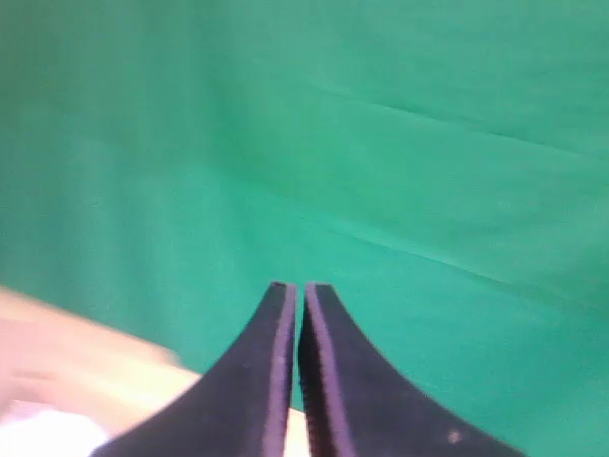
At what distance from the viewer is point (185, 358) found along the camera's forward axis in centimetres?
79.9

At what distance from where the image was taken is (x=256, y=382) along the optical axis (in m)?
0.077

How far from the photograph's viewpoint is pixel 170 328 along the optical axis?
78.8cm

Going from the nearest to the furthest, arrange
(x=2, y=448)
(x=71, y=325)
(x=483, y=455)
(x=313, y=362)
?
(x=483, y=455) → (x=313, y=362) → (x=2, y=448) → (x=71, y=325)

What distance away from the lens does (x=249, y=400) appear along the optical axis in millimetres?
72

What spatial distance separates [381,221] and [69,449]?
0.459 metres

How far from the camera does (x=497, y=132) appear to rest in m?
0.550

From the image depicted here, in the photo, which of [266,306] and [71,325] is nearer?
[266,306]

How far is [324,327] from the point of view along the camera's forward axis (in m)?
0.096

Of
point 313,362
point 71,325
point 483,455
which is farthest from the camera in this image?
point 71,325

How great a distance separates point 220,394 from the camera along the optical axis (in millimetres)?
73

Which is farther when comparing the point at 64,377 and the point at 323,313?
the point at 64,377

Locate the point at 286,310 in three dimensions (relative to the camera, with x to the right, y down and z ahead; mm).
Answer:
(-4, 17, 103)

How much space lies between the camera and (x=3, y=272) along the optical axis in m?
0.849

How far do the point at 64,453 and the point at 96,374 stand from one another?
152 millimetres

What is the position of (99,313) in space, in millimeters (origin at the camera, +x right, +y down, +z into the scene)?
(-334, 139, 822)

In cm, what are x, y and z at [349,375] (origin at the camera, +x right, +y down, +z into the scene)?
(0.7, 2.3, 8.0)

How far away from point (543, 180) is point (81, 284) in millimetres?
684

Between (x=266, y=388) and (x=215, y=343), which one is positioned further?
(x=215, y=343)

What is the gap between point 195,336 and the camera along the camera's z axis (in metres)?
0.779

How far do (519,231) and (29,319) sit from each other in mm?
742

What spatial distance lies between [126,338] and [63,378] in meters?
0.124

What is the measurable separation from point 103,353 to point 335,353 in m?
0.776
